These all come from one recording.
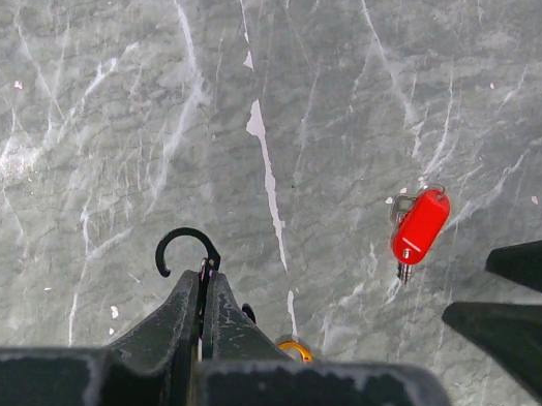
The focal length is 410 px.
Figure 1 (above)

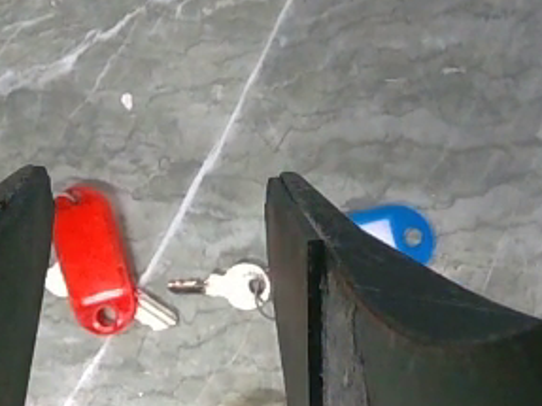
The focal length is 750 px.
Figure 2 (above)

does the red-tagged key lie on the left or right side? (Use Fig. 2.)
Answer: Left.
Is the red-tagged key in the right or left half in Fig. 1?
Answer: Right.
